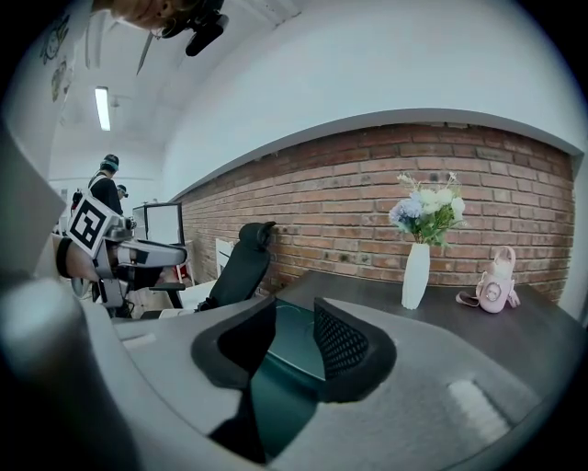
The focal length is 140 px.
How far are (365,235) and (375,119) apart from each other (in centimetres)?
47.3

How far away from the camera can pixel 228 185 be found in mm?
1084

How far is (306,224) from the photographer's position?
0.72 meters

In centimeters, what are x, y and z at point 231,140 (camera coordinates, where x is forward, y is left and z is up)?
(79.7, 41.0, 60.1)

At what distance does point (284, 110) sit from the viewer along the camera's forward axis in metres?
0.56

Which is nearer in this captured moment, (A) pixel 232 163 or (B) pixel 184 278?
(A) pixel 232 163

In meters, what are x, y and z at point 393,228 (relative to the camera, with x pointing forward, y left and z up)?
(0.495, -0.410, 0.005)

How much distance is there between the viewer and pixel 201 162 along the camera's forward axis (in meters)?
1.08

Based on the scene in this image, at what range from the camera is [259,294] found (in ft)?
3.22

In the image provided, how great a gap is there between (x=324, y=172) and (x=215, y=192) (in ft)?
3.56

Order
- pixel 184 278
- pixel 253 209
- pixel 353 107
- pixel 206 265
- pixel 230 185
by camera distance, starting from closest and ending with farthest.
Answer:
pixel 353 107 → pixel 253 209 → pixel 230 185 → pixel 206 265 → pixel 184 278

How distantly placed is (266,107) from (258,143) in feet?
0.72

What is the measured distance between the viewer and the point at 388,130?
44.9cm

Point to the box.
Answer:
(291, 360)

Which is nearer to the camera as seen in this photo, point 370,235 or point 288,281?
point 370,235

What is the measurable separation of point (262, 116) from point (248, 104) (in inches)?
8.46

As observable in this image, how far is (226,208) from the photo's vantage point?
112.4 centimetres

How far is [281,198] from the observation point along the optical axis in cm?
78.7
